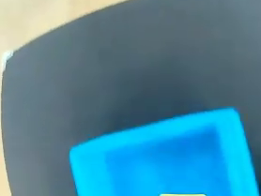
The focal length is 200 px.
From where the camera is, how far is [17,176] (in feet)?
0.958

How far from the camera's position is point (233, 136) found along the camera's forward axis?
15.3cm

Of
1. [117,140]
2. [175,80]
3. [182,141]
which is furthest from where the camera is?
[175,80]

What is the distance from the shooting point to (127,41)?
0.936 feet

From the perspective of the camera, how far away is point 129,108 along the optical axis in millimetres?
259

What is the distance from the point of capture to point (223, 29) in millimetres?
252

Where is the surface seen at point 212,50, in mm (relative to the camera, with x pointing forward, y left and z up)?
(249, -108, 68)

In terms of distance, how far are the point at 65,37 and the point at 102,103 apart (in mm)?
148

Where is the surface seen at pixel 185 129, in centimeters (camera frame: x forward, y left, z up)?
(16.7, -4.8, -2.8)

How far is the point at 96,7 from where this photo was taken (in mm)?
1253

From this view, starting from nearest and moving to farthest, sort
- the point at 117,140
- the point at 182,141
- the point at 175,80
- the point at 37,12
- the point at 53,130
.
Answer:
the point at 117,140
the point at 182,141
the point at 175,80
the point at 53,130
the point at 37,12

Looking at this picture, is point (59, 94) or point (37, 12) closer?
point (59, 94)

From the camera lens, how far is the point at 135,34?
28.6cm

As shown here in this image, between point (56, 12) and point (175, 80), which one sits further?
point (56, 12)

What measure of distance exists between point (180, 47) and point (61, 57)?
0.191 meters

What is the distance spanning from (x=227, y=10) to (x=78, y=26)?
243 mm

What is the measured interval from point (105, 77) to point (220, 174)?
201 millimetres

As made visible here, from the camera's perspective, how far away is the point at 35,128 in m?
0.298

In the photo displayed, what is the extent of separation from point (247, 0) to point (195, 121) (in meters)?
0.241

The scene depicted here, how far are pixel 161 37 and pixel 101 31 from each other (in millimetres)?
98

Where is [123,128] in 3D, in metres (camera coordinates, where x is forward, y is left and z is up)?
(0.255, 0.010, -0.040)

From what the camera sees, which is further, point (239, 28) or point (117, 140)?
point (239, 28)

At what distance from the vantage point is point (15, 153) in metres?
0.302
